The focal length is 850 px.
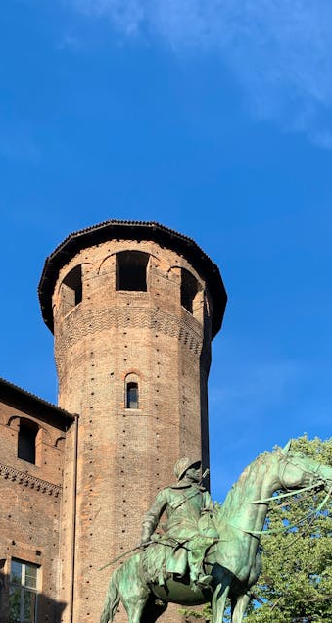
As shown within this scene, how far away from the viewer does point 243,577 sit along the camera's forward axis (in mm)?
10833

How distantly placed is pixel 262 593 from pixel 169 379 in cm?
958

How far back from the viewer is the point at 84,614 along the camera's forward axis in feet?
82.8

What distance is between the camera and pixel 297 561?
2082 cm

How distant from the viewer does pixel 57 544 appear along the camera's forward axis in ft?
87.9

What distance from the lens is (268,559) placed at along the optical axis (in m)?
21.1

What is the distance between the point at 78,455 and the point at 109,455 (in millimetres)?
1351

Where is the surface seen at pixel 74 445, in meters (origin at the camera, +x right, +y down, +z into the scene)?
(-3.02, 4.44, 28.10)

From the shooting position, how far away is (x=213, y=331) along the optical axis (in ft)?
114

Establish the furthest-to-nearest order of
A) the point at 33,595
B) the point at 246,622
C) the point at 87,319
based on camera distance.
the point at 87,319 > the point at 33,595 > the point at 246,622

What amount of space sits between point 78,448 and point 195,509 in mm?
16616

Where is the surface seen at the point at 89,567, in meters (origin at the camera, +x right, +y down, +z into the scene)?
(-2.34, 7.84, 25.84)

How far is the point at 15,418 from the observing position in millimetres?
27021

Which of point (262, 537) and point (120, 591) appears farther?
point (262, 537)

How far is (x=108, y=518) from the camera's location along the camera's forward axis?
2615cm

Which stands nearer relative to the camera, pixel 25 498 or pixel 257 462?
pixel 257 462

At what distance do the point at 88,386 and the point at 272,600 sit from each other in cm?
1083

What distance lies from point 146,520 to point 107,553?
13897mm

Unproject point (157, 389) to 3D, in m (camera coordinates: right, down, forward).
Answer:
(-0.30, 2.62, 28.45)

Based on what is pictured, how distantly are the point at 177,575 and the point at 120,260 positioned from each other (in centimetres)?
2101

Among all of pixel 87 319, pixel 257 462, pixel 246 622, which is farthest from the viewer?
pixel 87 319

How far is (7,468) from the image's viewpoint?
2588 cm

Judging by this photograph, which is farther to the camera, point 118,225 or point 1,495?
point 118,225
